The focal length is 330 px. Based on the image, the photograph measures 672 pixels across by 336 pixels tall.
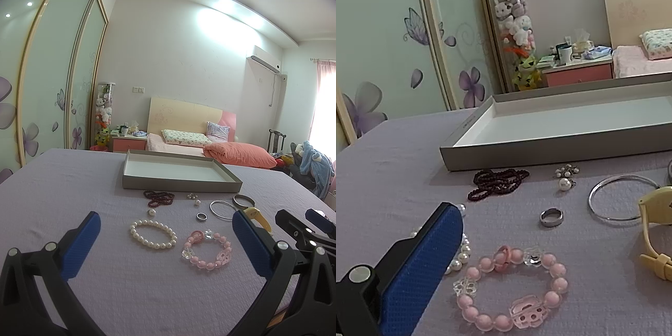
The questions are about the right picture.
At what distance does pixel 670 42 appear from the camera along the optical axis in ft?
5.36

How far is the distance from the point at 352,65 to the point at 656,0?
6.432 ft

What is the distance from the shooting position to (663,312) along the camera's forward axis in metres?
0.17

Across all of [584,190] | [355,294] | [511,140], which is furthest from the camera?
[511,140]

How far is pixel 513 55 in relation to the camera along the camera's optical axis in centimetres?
225.1

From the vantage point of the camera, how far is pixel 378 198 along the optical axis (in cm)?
42.5

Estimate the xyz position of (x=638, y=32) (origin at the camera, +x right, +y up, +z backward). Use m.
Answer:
(0.922, 0.947, -2.005)

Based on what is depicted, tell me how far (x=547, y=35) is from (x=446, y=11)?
0.88 m

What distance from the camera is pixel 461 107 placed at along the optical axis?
75.42 inches

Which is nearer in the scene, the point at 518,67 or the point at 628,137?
the point at 628,137

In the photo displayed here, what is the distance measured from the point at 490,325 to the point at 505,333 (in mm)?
11

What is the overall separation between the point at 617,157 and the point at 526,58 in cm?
204.8

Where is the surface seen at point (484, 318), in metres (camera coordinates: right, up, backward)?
(-0.019, -0.103, -0.209)

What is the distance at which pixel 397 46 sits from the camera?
1.40 meters

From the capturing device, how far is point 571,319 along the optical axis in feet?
0.65

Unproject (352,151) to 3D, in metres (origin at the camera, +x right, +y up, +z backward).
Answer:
(-0.328, 0.020, -0.643)

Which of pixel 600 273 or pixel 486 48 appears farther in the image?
pixel 486 48

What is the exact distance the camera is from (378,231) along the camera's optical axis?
1.158 ft

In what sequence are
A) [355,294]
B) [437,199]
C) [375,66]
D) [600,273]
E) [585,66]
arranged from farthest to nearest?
1. [585,66]
2. [375,66]
3. [437,199]
4. [600,273]
5. [355,294]

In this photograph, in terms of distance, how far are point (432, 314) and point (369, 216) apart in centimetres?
19.7

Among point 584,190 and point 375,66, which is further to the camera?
point 375,66

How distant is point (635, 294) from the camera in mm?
195

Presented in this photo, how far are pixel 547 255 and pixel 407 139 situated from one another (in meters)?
0.44
